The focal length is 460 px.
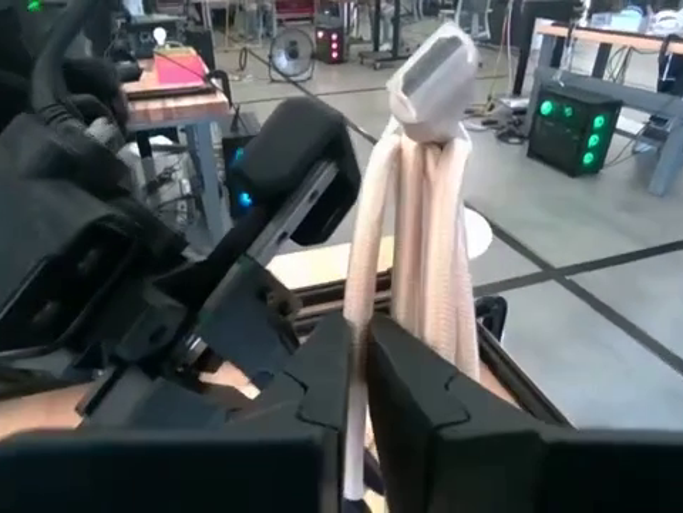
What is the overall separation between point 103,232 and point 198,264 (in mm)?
41

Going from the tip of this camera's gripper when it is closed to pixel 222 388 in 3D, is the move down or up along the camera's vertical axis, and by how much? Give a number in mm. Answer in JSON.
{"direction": "down", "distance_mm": 27}

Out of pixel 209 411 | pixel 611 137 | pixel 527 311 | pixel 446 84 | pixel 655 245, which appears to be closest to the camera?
pixel 446 84

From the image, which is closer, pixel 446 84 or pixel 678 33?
pixel 446 84

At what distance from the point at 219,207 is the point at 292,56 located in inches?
168.35

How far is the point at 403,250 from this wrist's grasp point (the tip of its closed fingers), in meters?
0.02

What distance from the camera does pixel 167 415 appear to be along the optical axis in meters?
0.15

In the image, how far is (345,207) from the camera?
20.3cm

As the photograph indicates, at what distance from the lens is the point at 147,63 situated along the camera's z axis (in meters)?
2.00

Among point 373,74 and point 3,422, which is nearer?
point 3,422

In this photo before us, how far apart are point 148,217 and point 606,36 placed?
3.62 metres

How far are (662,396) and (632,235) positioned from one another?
1.20 meters

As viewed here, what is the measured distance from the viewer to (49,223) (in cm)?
11.1

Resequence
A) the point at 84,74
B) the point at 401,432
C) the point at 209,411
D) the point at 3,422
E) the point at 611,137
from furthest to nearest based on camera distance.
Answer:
1. the point at 611,137
2. the point at 3,422
3. the point at 84,74
4. the point at 209,411
5. the point at 401,432

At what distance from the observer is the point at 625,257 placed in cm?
236.7

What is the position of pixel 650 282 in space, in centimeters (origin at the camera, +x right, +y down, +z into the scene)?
(141.0, 12.0, 217.6)

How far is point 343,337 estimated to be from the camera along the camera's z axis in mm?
90

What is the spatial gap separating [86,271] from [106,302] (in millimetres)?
22

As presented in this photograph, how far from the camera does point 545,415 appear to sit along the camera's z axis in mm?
468

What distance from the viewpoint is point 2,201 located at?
0.11 metres

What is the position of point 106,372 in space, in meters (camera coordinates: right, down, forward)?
(-0.079, 0.039, 0.150)

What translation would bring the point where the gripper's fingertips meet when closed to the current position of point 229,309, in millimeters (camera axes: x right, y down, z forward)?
(-41, -1, 41)

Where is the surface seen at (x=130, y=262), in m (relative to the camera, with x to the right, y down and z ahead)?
(-0.071, 0.002, 0.150)

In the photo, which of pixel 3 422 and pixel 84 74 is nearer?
pixel 84 74

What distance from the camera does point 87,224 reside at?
0.12 m

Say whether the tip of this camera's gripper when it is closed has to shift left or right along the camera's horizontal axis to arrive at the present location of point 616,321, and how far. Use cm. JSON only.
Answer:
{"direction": "right", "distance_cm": 111.8}

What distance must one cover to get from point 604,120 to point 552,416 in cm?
323.7
